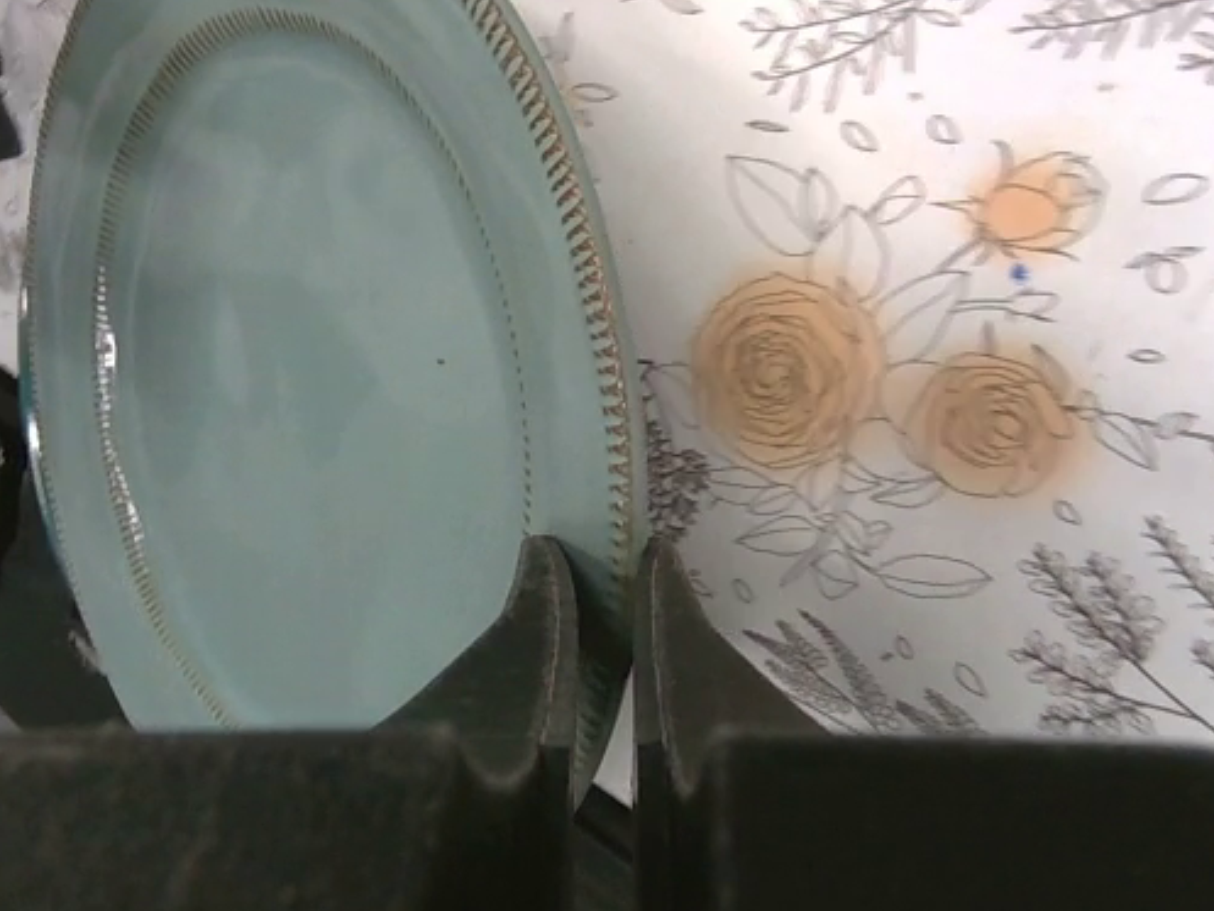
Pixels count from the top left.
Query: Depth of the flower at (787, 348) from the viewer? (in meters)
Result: About 0.192m
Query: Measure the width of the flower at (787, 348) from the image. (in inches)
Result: About 1.6in
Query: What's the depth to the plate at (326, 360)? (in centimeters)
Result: About 20.3cm
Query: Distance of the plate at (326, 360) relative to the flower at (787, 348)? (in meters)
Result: About 0.096m
